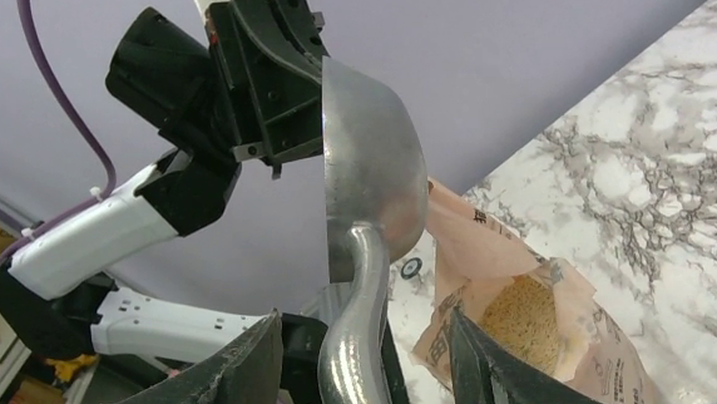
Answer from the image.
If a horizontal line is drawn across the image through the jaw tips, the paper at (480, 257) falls above it.
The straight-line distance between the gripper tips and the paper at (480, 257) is 0.173 m.
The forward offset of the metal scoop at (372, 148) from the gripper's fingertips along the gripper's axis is 0.062 m.
